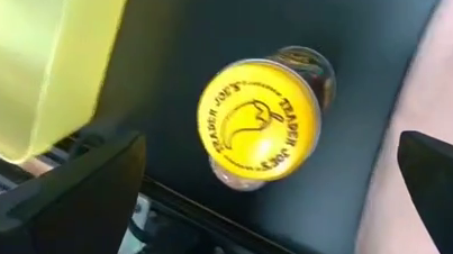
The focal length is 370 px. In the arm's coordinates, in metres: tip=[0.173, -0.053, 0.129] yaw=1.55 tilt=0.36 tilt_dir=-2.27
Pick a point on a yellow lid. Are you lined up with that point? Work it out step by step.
Yellow lid: pixel (257, 108)
Where the gripper would land: (289, 124)
Offset right in the image: about -0.012 m
Offset up in the image: about 0.006 m
Image right, in the arm's axes = (cos(yaw), sin(yaw)) = (cos(1.55), sin(1.55)) = (0.021, 1.000)
Image up, in the arm's axes = (-sin(yaw), cos(yaw)) = (-1.000, 0.021)
Move = offset right * image right + offset up * image up = -0.012 * (0.021, 1.000) + 0.006 * (-1.000, 0.021) = (-0.006, -0.012) m
Goal = tip + move = (0.173, -0.053) + (-0.006, -0.012) = (0.167, -0.065) m
Distance to move = sqrt((-0.006)^2 + (-0.012)^2) = 0.013 m
Lined up (within 0.02 m)? 0.013 < 0.02, so yes
